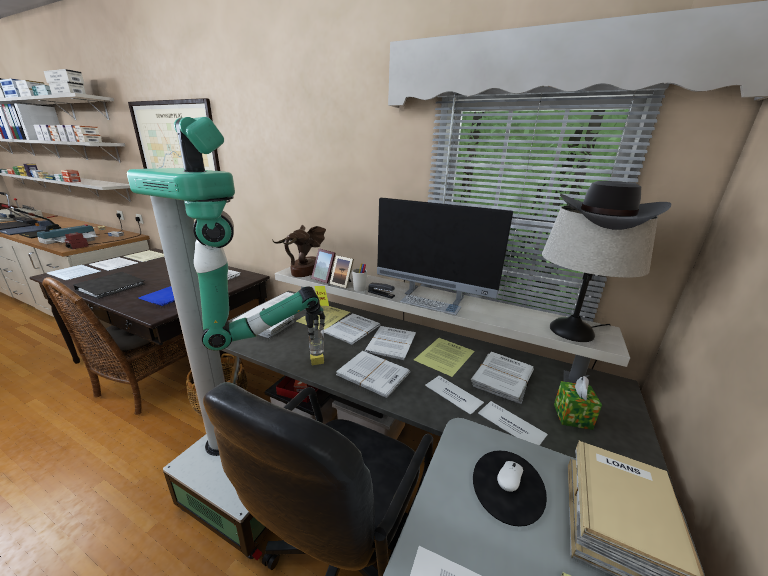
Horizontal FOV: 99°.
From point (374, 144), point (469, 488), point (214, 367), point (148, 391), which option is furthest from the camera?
point (148, 391)

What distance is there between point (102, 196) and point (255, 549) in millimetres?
3524

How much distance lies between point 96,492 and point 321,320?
1490mm

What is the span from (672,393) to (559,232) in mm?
812

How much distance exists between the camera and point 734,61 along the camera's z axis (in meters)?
1.082

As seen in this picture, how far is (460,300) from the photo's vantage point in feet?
5.524

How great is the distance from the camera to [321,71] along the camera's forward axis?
1826 millimetres

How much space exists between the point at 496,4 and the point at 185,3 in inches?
76.82

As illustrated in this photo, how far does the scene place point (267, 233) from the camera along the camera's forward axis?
2.421m

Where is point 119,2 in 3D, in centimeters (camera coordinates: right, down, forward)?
(-186.1, -200.9, 230.9)

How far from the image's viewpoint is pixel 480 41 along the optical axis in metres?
1.370

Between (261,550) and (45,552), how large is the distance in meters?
0.939

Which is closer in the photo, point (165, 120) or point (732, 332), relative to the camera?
point (732, 332)

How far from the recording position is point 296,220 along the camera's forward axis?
7.411 ft

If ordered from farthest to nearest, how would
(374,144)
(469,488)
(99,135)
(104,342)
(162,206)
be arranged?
1. (99,135)
2. (104,342)
3. (374,144)
4. (162,206)
5. (469,488)

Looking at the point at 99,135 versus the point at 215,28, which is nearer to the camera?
the point at 215,28

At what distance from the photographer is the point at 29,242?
2.784m

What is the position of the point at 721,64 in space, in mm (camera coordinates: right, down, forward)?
(1127, -747, 1096)

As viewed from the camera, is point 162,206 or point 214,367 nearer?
point 162,206

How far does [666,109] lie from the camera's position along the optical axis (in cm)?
126.6

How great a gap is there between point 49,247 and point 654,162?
405.7 cm

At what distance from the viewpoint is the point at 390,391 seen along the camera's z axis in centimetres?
142.8

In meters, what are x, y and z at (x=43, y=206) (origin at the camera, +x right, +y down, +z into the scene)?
(-4.034, -0.966, 3.889)
